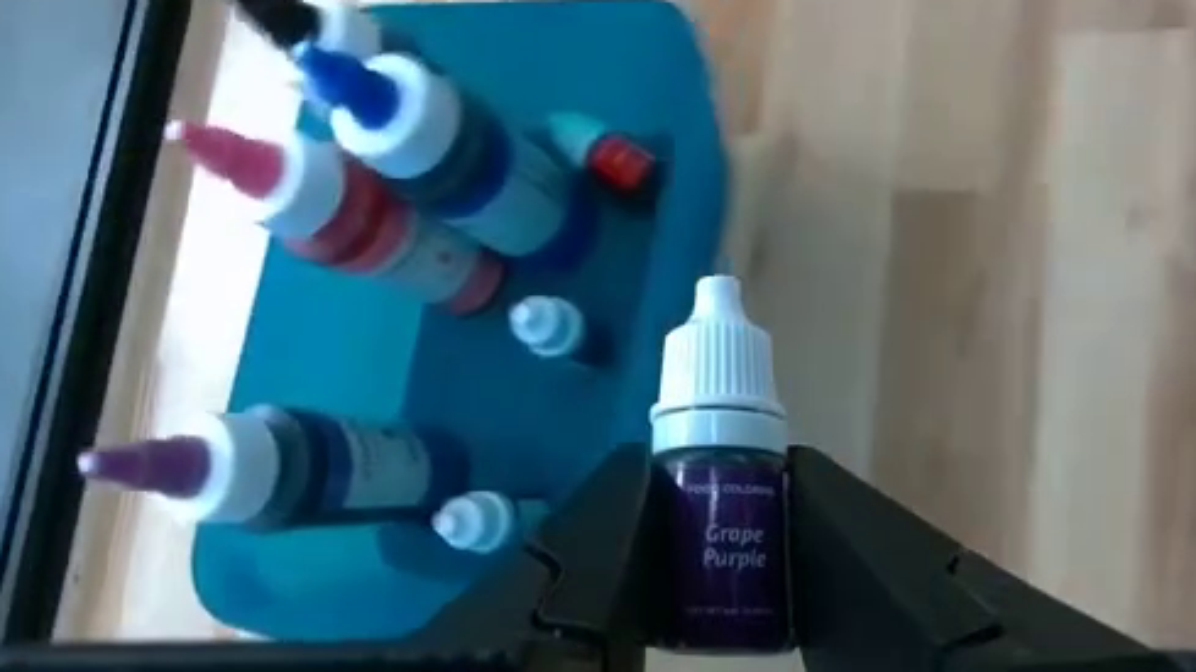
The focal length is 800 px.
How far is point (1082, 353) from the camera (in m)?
0.218
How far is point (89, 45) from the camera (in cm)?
38.3
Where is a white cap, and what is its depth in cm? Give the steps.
Pixel: (717, 409)
Endpoints: (664, 365), (771, 365)
Size in the image = 771 - 664 = 107 px
Real size ≈ 1.4 cm
Depth = focal length * real size / size in the image = 800 * 1.4 / 107 = 10.5 cm
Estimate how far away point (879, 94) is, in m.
0.251
